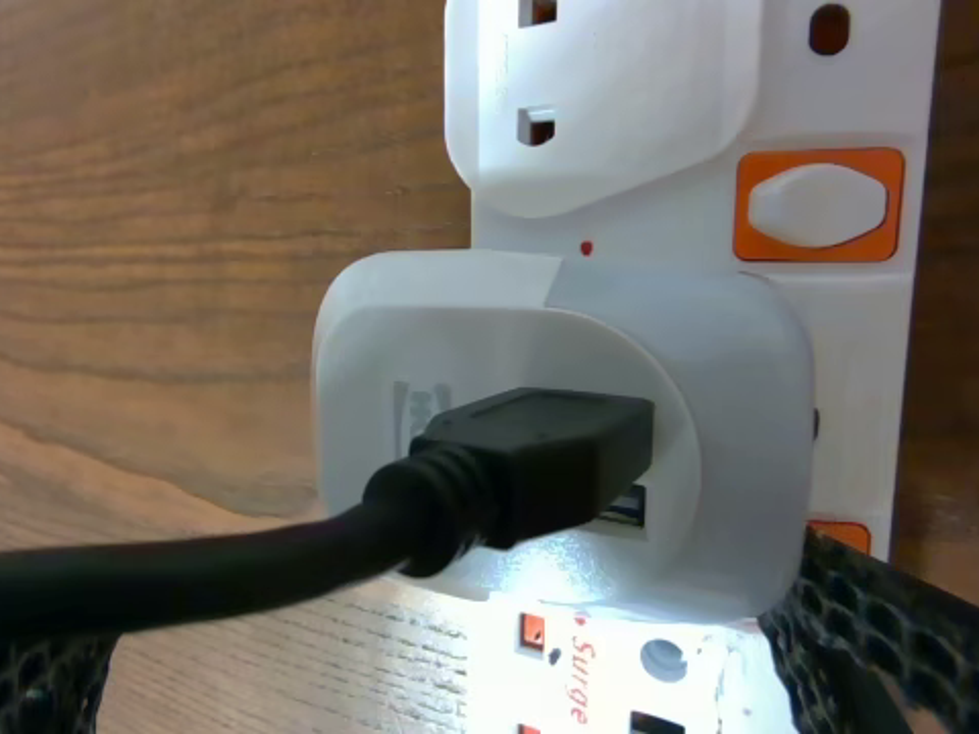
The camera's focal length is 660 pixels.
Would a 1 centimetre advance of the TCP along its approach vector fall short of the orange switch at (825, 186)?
Yep
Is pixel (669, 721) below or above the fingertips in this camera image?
Below
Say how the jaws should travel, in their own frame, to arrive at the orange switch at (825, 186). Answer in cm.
5.9 to the right, 5.6 up, 2.2 forward
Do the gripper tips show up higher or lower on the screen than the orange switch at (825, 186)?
Lower
